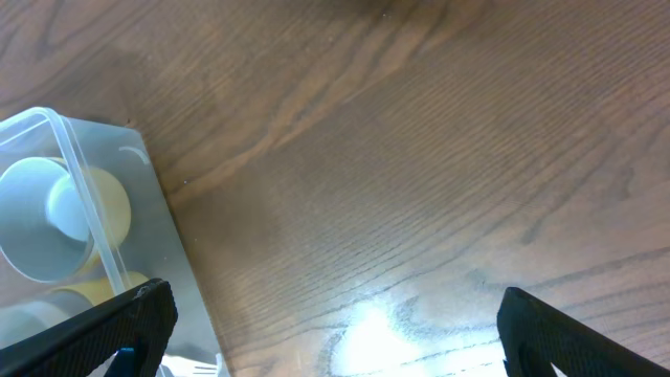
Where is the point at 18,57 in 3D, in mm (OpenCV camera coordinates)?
(-363, -150, 390)

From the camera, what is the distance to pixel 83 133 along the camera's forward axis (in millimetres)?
279

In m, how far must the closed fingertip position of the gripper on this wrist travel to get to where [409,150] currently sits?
0.220

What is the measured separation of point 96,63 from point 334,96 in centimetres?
26.9

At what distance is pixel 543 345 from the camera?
0.245 feet

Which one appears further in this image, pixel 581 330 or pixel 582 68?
pixel 582 68

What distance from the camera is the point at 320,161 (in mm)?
314

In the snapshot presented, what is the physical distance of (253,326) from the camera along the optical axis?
0.348 metres

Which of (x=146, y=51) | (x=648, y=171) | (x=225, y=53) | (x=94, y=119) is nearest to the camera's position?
(x=648, y=171)

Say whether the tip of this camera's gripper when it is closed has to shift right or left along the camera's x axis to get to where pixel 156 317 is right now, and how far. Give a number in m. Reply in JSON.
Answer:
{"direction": "left", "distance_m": 0.047}

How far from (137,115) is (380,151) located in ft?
0.850

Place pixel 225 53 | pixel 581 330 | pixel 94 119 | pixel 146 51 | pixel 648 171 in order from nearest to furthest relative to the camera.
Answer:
pixel 581 330
pixel 648 171
pixel 225 53
pixel 146 51
pixel 94 119

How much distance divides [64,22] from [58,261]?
258 millimetres

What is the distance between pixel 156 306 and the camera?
0.299 ft

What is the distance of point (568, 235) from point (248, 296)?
29.4cm

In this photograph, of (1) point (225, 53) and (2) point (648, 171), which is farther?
(1) point (225, 53)

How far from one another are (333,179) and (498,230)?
0.484 feet

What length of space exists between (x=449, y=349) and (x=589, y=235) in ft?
0.491

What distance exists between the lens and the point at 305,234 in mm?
324

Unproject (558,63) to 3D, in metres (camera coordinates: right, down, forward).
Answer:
(0.175, -0.095, 0.259)

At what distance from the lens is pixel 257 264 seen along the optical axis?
340 mm

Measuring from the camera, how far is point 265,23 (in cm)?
31.4

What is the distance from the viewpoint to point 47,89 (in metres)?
0.384

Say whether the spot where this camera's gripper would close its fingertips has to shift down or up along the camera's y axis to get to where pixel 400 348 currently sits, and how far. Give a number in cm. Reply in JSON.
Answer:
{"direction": "down", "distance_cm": 11.4}

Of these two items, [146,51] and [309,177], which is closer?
[309,177]

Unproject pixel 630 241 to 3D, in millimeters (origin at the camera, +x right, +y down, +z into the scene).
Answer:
(230, 42, 259)

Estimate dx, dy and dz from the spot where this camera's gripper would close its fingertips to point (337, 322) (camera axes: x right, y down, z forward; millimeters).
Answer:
(6, 94, 230)
